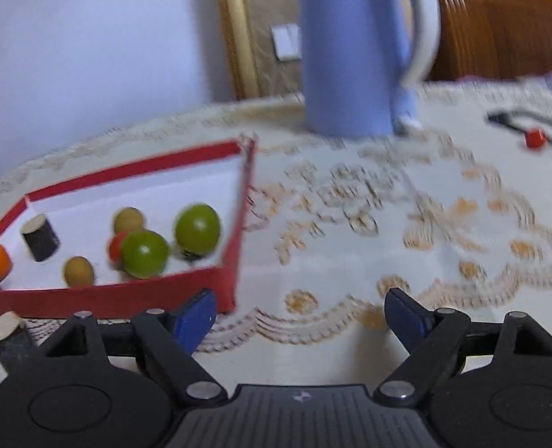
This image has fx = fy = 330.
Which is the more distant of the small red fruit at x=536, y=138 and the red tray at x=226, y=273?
The small red fruit

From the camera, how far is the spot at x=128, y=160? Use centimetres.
Approximately 44.8 centimetres

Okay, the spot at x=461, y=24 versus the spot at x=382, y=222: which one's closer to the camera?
The spot at x=382, y=222

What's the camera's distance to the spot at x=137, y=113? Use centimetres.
Approximately 90.9 centimetres

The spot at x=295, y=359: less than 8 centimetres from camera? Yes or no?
No

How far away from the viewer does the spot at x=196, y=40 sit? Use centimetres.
Approximately 82.5 centimetres

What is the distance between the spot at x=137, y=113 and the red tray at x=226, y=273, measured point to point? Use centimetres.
Approximately 91.6 centimetres

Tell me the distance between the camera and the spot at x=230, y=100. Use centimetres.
Approximately 93.2 centimetres

